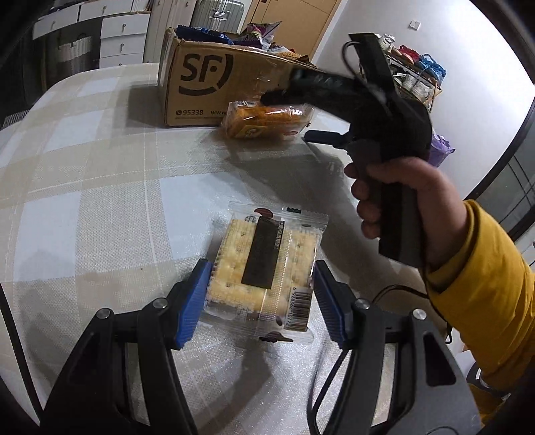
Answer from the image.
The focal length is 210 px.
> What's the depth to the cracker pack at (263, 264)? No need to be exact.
12 cm from the camera.
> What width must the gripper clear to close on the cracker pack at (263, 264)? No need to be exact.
It measures about 6 cm.
